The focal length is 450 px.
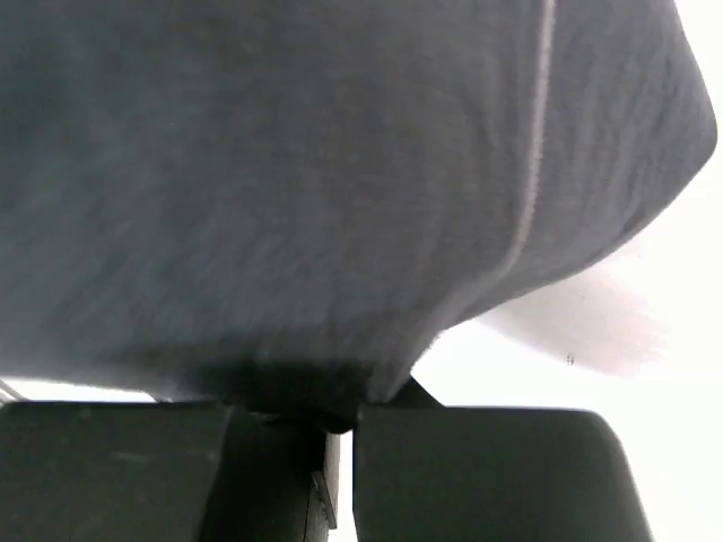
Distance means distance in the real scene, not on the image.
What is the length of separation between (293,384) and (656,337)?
137mm

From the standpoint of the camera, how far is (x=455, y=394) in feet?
0.618

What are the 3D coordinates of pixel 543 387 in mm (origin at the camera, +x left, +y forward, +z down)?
(-68, 173, 47)

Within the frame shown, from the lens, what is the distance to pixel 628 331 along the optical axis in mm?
156

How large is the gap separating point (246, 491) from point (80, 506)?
1.5 centimetres

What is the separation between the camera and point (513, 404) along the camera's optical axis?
0.605 ft

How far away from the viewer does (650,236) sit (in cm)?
14.7

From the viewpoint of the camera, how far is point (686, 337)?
0.489 feet

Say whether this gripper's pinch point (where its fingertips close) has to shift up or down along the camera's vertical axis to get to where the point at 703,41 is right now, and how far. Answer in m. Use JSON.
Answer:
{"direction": "up", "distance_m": 0.087}

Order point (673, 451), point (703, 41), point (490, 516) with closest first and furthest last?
point (490, 516) < point (703, 41) < point (673, 451)

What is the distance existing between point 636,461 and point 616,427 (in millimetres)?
15

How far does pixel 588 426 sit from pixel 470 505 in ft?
0.036

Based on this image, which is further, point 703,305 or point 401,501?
point 703,305

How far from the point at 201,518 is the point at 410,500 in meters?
0.014

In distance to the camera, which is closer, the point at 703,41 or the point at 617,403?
the point at 703,41

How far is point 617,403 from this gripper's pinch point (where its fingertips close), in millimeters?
104

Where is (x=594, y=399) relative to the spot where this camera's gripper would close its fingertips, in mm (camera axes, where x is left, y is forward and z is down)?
(-90, 18, 31)

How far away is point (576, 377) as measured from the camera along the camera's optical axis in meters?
0.168

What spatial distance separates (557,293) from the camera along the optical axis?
0.163 m

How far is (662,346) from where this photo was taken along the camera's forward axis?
0.153 meters

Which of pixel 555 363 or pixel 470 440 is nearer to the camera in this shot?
pixel 470 440

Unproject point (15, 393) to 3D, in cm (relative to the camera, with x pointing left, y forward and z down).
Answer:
(26.4, 32.5, 9.3)

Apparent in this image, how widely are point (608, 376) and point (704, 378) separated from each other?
0.029 m

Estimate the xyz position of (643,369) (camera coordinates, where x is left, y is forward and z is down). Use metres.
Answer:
(-0.098, 0.158, 0.037)

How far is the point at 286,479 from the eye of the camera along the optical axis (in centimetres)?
5.3

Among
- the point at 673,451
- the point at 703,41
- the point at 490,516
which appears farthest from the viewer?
the point at 673,451

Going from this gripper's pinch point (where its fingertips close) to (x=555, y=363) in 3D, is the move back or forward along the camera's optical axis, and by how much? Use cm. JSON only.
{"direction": "forward", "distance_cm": 2.1}
